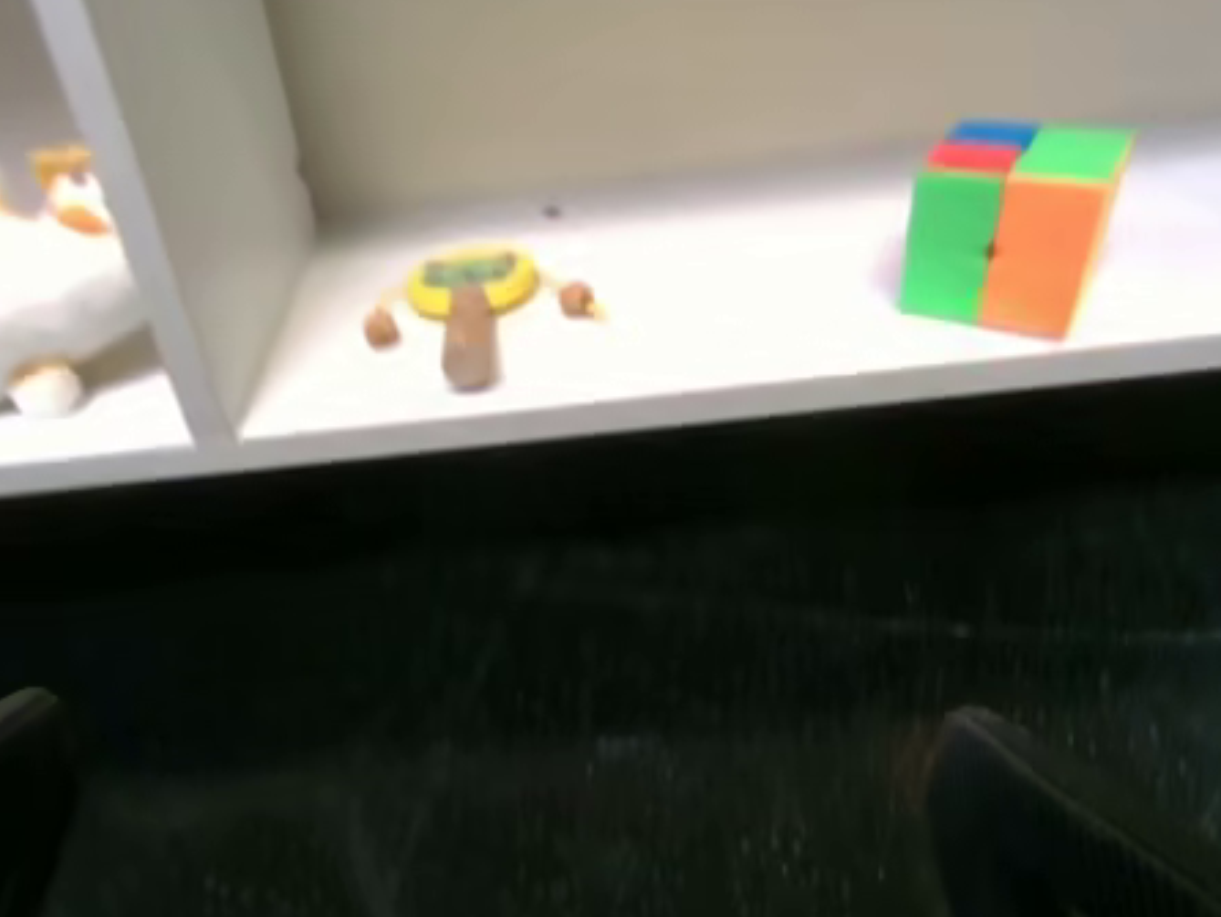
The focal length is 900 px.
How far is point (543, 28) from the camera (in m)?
0.381
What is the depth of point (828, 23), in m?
0.381
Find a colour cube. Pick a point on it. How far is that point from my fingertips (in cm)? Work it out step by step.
Where the fingertips would meet: pixel (504, 714), depth ~ 9.9 cm
Colour cube: pixel (1019, 179), depth ~ 25.6 cm
Ahead = object depth - fingertip depth = 25.6 - 9.9 = 15.7 cm
Right of the fingertips ~ 14.9 cm
Down from the fingertips ~ -10.5 cm
Distance = sqrt(ahead**2 + right**2 + down**2) = sqrt(15.7**2 + 14.9**2 + (-10.5)**2) = 24.1 cm
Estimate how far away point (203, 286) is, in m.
0.266
